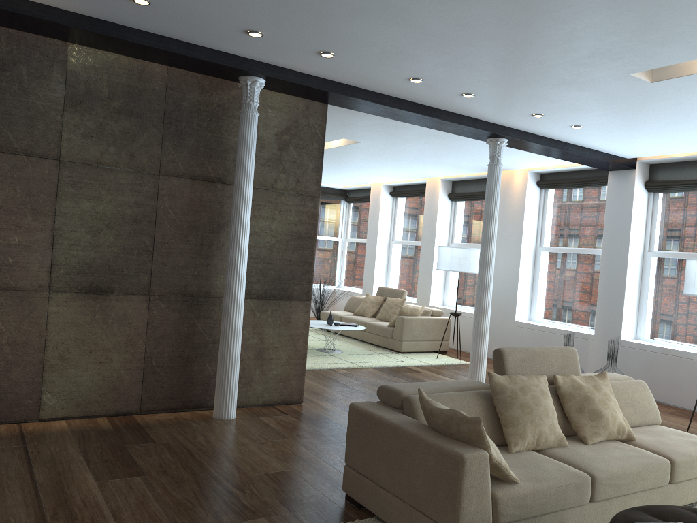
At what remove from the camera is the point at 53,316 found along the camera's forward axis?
4.63 metres

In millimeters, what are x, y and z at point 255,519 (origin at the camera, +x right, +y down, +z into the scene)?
(-505, 1399, 3278)

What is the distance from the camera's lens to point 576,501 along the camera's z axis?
3.26 metres

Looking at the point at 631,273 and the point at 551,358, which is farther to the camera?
the point at 631,273

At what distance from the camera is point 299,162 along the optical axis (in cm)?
568

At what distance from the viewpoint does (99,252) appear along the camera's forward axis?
4783 millimetres

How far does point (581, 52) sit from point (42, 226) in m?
4.11

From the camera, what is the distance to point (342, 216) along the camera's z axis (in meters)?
14.3

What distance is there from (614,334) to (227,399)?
5.31 meters

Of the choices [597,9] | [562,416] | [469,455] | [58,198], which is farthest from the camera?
[58,198]

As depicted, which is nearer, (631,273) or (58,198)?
(58,198)

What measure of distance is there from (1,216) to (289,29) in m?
2.49

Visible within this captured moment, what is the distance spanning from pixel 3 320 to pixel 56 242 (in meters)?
0.68

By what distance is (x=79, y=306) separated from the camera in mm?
4727

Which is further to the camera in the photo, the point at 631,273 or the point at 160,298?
the point at 631,273

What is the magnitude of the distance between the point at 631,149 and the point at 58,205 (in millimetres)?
6170

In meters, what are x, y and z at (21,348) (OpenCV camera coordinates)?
(-2.45, 0.65, 4.53)

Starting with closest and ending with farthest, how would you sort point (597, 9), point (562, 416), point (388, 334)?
point (597, 9)
point (562, 416)
point (388, 334)

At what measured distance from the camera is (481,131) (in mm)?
6403

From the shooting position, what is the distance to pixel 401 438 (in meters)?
3.19

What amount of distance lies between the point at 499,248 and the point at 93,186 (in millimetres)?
6670

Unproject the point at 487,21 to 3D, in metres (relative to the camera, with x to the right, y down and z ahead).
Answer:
(0.86, -1.50, 3.77)

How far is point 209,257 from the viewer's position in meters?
5.27
